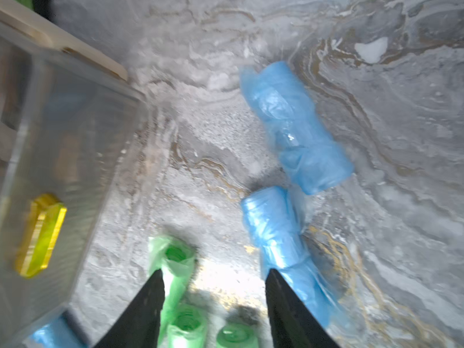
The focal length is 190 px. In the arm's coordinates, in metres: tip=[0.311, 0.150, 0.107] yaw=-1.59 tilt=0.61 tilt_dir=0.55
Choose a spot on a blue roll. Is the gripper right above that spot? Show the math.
Blue roll: pixel (317, 166)
Where the gripper would land: (249, 239)
Error right in the picture: about 0.051 m
Error up in the picture: about 0.056 m
Picture right, in the arm's axes = (cos(yaw), sin(yaw)) = (cos(-1.59), sin(-1.59)) = (-0.019, -1.000)
Picture up, in the arm's axes = (-sin(yaw), cos(yaw)) = (1.000, -0.019)
Move = error right * picture right + error up * picture up = 0.051 * (-0.019, -1.000) + 0.056 * (1.000, -0.019) = (0.055, -0.052) m
Target = tip + move = (0.311, 0.150) + (0.055, -0.052) = (0.366, 0.098) m
Distance to move = sqrt(0.055^2 + (-0.052)^2) = 0.076 m
Lined up (within 0.02 m)? 0.076 >= 0.02, so no
